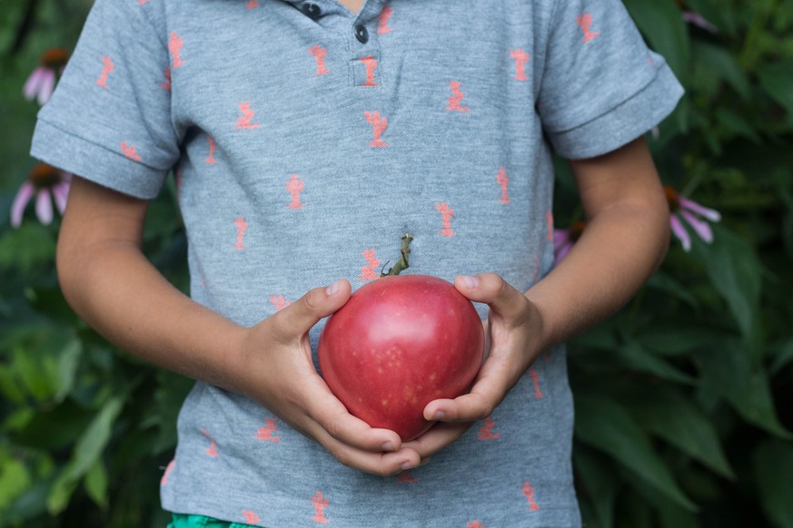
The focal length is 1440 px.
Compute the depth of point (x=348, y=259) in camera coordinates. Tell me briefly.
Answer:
Seen from the camera, point (x=348, y=259) lies at a depth of 102.5 cm.
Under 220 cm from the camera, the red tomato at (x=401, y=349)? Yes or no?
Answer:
Yes.
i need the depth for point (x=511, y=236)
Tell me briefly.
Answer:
Looking through the camera, point (x=511, y=236) is about 106.6 cm away.
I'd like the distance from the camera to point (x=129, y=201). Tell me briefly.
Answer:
The distance between the lens and point (x=129, y=201) is 113.4 cm.
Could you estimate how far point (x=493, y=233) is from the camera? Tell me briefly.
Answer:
The distance from the camera to point (x=493, y=233) is 105.4 cm.
